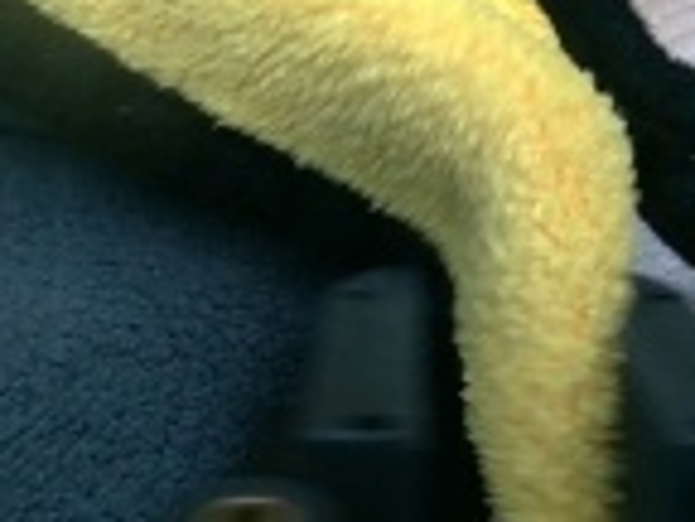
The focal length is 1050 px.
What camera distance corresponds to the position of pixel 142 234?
0.333ft

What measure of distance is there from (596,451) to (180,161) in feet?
0.154

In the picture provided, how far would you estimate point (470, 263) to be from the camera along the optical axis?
0.091m

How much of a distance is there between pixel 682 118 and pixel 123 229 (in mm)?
63

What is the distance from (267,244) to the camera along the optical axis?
103 mm

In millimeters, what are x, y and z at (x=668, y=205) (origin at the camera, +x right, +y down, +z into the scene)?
(37, -6, 118)

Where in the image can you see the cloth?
(345, 26)

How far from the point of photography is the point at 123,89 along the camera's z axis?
0.099 m

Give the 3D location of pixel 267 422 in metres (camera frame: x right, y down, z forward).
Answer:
(-0.007, 0.015, 0.097)

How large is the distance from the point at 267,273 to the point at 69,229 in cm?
1.9

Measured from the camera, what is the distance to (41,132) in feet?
0.339

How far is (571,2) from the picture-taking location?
0.122 m

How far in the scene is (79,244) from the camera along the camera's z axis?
3.95 inches

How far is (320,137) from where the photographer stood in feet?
0.312

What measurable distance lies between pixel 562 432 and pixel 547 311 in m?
0.010
